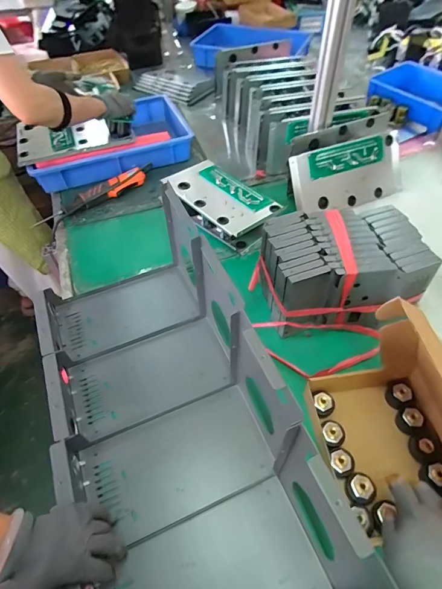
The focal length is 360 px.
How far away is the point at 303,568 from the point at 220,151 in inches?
41.32

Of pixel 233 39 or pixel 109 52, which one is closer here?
pixel 109 52

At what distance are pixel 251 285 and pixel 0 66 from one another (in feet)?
1.997

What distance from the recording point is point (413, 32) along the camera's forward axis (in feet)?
4.144

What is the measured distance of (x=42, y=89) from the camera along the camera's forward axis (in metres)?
0.718

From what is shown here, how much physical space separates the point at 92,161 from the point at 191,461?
755 millimetres

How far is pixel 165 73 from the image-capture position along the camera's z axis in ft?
4.604

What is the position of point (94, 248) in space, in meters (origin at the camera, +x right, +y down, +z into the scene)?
(-0.296, -0.107, 0.846)

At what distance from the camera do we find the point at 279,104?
951 mm

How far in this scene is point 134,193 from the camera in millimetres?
953

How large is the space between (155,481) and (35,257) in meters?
0.790

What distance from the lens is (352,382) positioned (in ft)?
1.895

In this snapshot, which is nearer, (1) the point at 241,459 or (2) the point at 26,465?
(1) the point at 241,459

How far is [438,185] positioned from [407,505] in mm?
846

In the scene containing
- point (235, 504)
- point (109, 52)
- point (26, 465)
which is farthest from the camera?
point (109, 52)

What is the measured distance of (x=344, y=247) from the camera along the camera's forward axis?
596 mm

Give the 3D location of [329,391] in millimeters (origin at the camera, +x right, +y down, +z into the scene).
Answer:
(175, 157, 582)

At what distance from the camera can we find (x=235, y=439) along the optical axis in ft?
1.816

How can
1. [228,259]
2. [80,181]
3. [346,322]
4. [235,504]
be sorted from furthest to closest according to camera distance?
1. [80,181]
2. [228,259]
3. [346,322]
4. [235,504]

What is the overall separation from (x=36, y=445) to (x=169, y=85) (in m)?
1.360

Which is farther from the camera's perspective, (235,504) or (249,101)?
(249,101)

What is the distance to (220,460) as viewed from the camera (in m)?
0.540

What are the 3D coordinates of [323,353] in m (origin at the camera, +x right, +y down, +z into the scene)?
(0.195, 0.113, 0.686)
